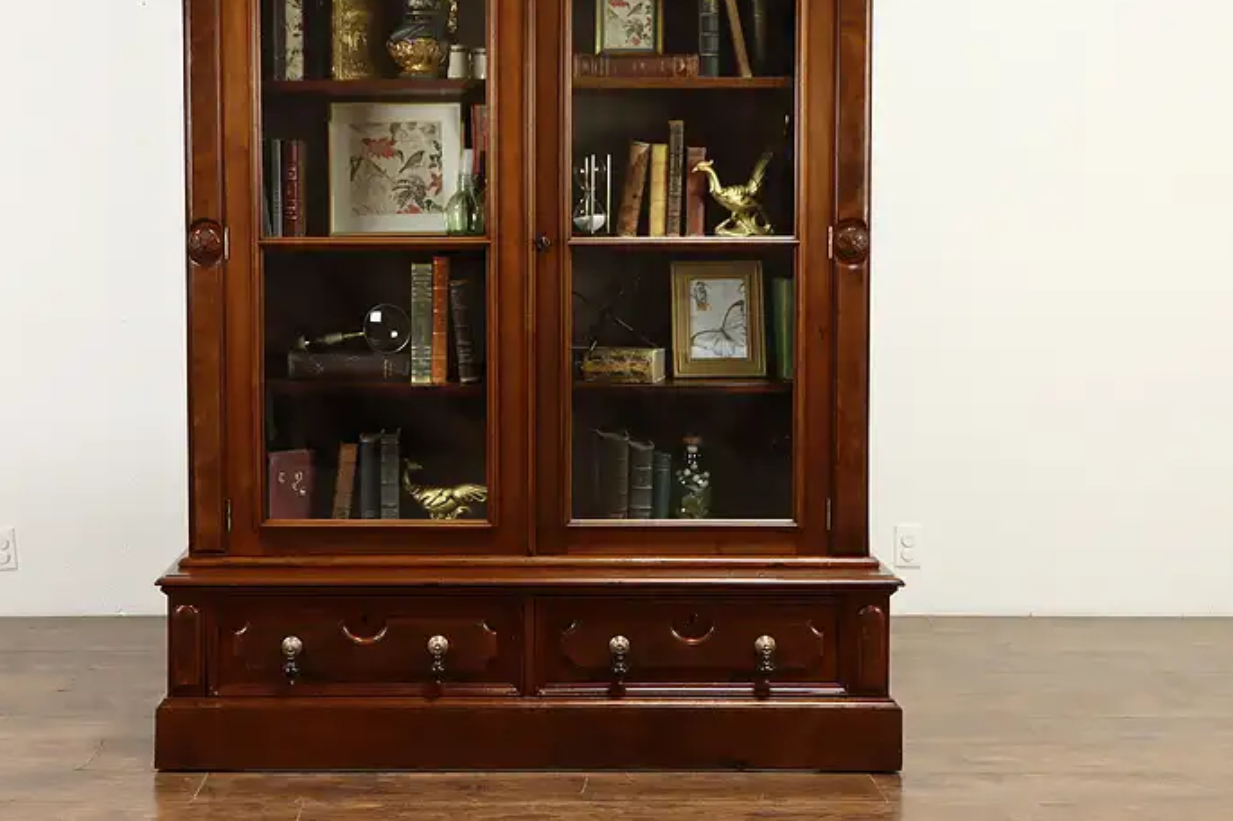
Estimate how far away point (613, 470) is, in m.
2.676
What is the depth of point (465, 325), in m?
2.682
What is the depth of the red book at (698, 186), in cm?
268.8
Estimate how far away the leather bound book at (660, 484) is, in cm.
268.9
